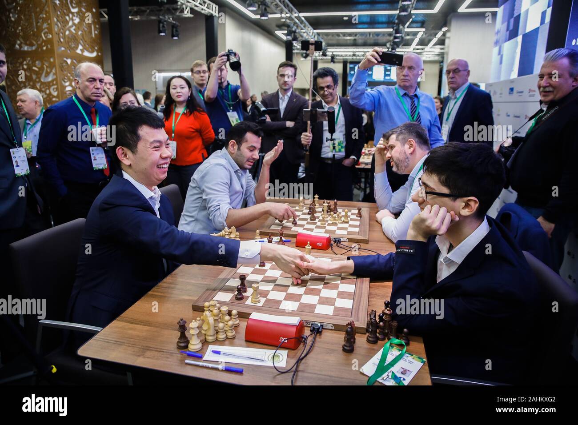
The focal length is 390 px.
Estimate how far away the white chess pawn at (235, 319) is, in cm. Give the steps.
Edges: (233, 310), (236, 326)
Actual size ≈ 6.2 cm
Apparent size = √((236 − 233)² + (326 − 310)²) = 16 px
Distance from the camera = focal length × actual size / apparent size = 390 × 6.2 / 16 = 151.1 cm
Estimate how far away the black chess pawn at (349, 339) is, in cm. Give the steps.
Edges: (352, 321), (347, 353)
Actual size ≈ 10.5 cm
Apparent size = √((352 − 347)² + (353 − 321)²) = 32 px
Distance from the camera = focal length × actual size / apparent size = 390 × 10.5 / 32 = 128.0 cm
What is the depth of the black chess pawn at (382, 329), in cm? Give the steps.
Edges: (382, 321), (382, 341)
Actual size ≈ 6.9 cm
Apparent size = 341 − 321 = 20 px
Distance from the camera = focal length × actual size / apparent size = 390 × 6.9 / 20 = 134.6 cm
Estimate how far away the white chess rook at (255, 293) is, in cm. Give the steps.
Edges: (253, 283), (255, 304)
Actual size ≈ 8.1 cm
Apparent size = √((255 − 253)² + (304 − 283)²) = 21 px
Distance from the camera = focal length × actual size / apparent size = 390 × 8.1 / 21 = 150.4 cm
